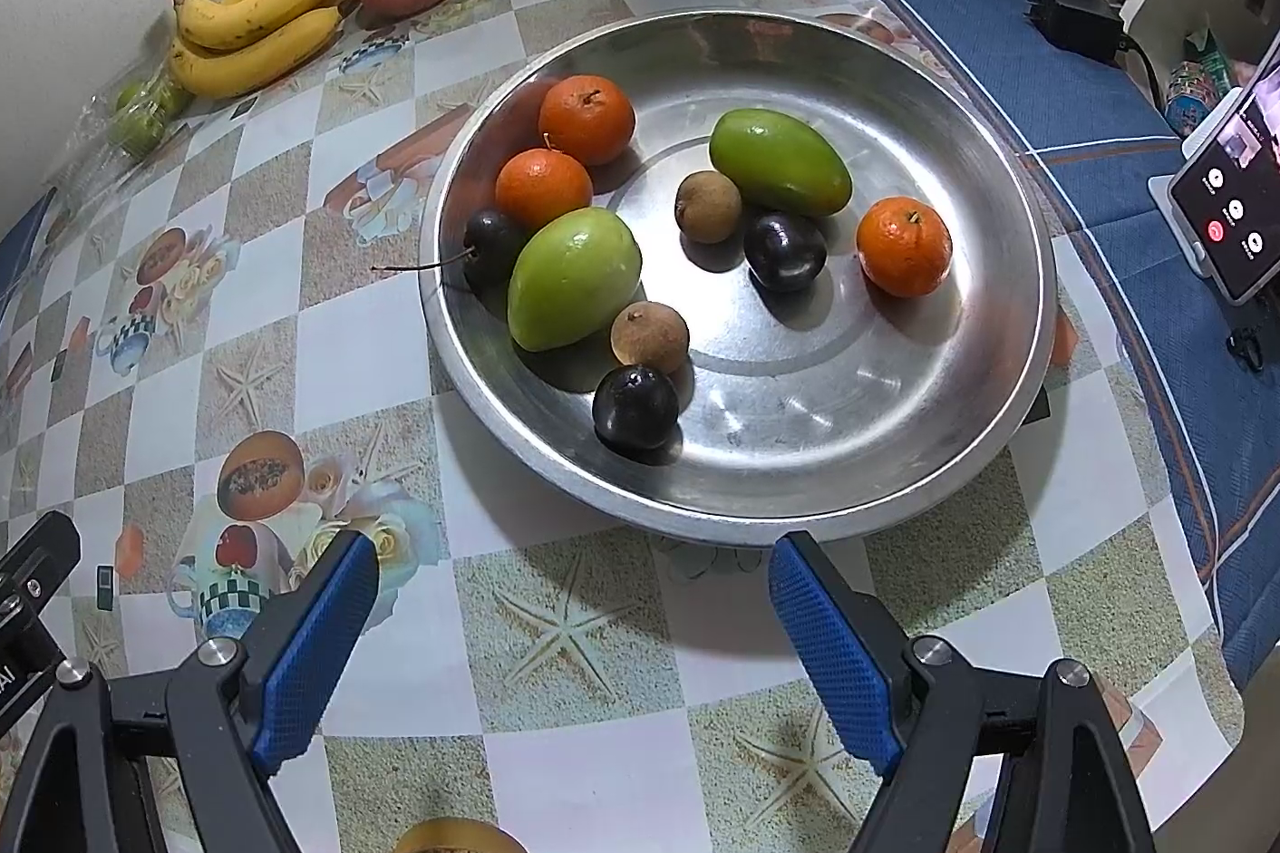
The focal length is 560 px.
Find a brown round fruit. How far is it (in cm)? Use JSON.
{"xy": [650, 334], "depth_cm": 17.1}
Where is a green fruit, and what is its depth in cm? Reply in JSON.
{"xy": [770, 155], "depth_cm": 17.8}
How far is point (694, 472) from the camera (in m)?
0.171
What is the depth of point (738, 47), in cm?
21.8
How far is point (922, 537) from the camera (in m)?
0.150
